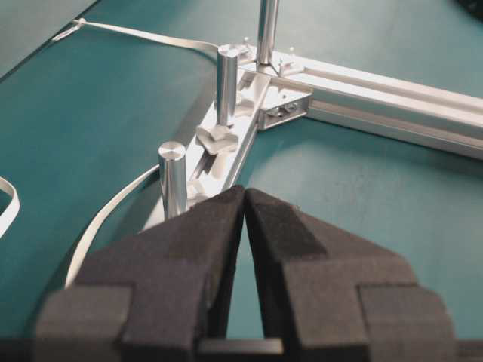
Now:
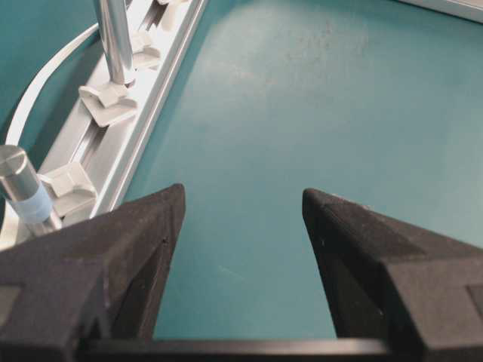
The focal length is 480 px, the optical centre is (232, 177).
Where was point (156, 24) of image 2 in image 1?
[208, 171]
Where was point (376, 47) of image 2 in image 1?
[406, 190]
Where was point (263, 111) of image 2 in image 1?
hidden
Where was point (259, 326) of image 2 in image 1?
out of view
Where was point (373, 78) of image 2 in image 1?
[406, 219]
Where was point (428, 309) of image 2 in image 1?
on the gripper
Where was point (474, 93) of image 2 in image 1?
out of view
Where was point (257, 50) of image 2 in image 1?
[297, 192]
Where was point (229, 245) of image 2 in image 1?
out of view
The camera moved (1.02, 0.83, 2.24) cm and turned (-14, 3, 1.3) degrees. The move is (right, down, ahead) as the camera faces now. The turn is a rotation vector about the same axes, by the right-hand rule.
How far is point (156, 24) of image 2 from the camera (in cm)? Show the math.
Match in image 1: (208, 171)
Lens distortion: small
Corrected for the turn = (208, 171) rotated by (14, -3, -1.3) degrees = (180, 52)
Parallax in y = 52 - 24 = 28 px
Pixels from centre = 52 - 177 = -125 px
Depth = (focal length * move down - pixels from centre * move ahead) / parallax = (480 * 0.83 - (-125) * 2.24) / 28 = (398.4 - (-280)) / 28 = 678.4 / 28 = 24.2 cm
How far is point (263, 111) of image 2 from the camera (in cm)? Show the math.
Match in image 1: hidden, so can't triangulate
Estimated depth ~ 26.3 cm
